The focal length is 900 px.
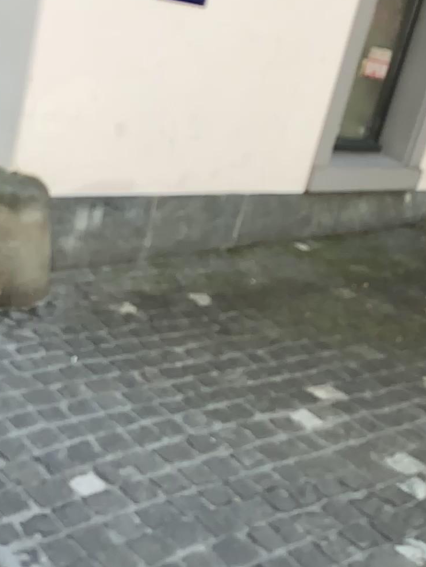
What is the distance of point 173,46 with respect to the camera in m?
3.78

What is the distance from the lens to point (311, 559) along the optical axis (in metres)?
2.27

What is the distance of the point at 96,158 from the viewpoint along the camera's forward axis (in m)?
3.69

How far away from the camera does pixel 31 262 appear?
11.2ft

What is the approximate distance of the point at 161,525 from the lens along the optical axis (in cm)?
230

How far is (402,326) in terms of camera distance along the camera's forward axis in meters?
4.05

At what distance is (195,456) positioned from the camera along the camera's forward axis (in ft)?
8.68

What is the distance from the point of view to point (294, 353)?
3.52 metres

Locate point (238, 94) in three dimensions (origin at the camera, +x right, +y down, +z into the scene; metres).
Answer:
(0.12, -0.87, 4.16)

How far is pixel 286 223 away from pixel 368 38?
3.49ft

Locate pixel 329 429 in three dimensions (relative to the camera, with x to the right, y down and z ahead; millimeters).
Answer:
(384, 485, 2955)

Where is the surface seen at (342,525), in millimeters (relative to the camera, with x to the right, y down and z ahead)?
(353, 660, 2437)

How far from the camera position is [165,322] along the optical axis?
11.6 feet
